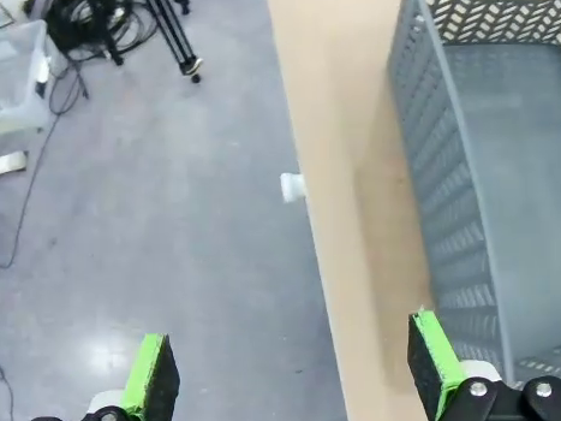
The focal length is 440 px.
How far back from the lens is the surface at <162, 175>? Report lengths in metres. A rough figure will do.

1.27

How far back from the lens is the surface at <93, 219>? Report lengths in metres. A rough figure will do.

1.25

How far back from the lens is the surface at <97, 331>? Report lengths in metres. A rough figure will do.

1.17

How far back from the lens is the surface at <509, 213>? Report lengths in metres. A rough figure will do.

0.32

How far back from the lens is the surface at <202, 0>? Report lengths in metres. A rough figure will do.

1.43

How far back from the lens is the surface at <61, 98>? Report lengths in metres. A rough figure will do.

1.37

